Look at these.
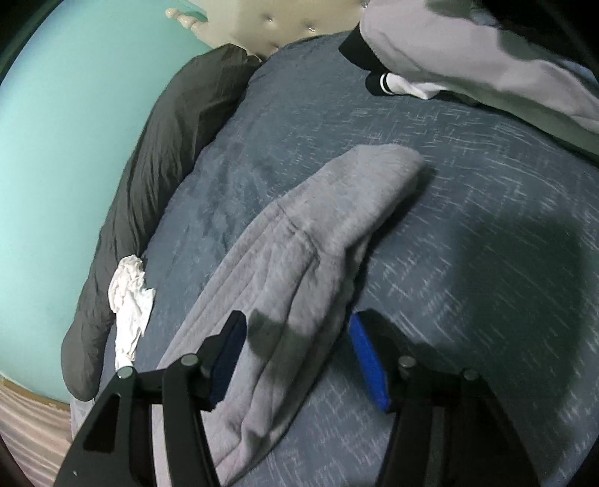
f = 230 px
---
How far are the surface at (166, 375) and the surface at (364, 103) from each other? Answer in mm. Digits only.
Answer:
280
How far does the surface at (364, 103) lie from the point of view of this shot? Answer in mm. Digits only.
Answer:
204
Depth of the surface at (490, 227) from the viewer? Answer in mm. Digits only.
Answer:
90
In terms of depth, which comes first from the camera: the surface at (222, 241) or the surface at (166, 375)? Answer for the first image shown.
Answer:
surface at (166, 375)
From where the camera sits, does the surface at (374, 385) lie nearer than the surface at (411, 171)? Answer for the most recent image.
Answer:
yes
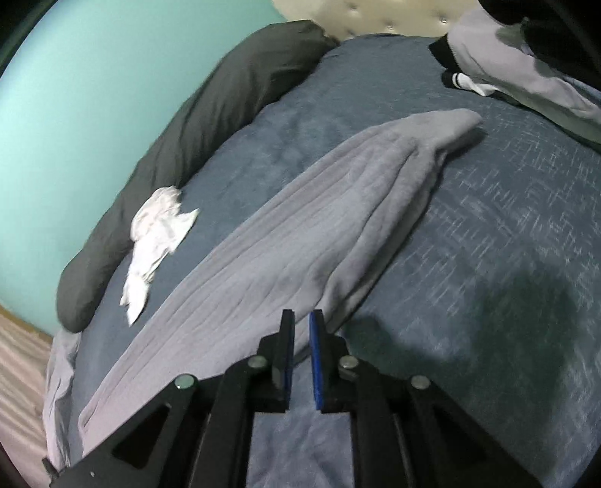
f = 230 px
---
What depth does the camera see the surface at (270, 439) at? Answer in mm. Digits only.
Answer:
128
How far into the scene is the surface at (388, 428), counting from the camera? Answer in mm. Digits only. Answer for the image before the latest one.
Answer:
90
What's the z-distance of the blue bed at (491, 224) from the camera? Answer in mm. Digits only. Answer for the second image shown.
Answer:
120
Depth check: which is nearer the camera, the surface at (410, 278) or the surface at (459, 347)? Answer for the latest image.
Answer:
surface at (459, 347)
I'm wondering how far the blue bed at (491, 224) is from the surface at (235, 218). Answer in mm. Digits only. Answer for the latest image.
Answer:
317
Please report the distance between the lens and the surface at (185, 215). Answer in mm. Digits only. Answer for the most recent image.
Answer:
489
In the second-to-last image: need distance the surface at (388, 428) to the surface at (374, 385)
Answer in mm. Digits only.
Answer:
52
